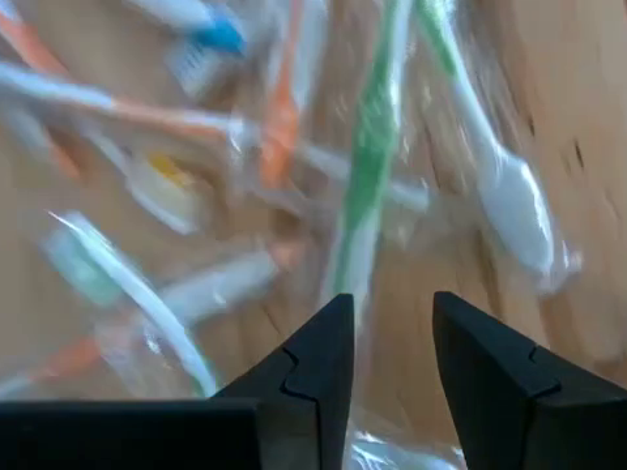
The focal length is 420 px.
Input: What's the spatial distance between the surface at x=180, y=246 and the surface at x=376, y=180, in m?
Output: About 0.071 m.
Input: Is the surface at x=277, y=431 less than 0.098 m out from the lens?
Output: Yes.
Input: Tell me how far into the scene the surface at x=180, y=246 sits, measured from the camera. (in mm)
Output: About 150 mm.
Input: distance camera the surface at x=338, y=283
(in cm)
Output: About 13.3 cm.
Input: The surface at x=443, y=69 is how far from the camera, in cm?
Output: About 12.5 cm.
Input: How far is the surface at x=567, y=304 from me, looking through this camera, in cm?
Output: About 11.1 cm.
